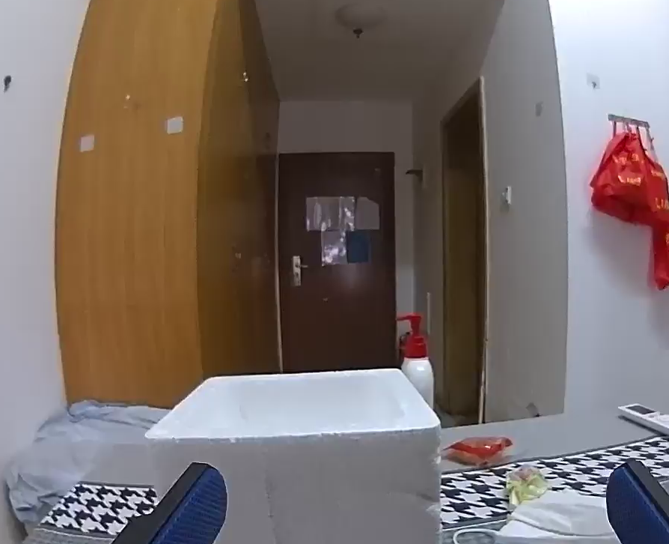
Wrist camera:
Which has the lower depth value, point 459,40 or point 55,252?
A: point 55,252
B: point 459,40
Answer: A
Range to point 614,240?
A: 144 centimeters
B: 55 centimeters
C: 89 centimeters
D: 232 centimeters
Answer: A
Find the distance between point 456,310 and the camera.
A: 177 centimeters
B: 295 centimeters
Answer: B
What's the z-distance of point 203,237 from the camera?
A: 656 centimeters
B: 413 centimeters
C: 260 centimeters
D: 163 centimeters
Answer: D
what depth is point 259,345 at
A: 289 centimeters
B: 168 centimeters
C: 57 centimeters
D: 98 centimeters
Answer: A
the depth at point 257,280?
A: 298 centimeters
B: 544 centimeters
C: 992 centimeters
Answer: A
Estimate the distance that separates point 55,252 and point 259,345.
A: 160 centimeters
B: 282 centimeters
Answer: A
